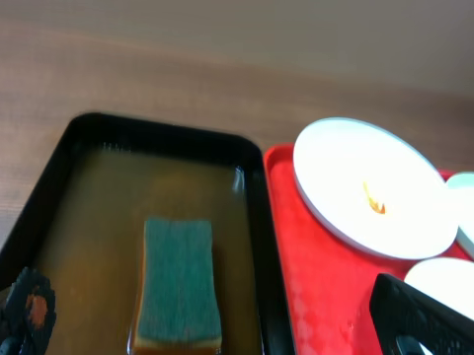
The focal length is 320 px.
gripper advance to level with the plate at column 370, row 185 - 0.252m
the green sponge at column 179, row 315 depth from viewpoint - 0.200m
sideways move to the plate at column 370, row 185 - right: 0.180m
the green sponge lateral position vs fingertips - left: 0.020m
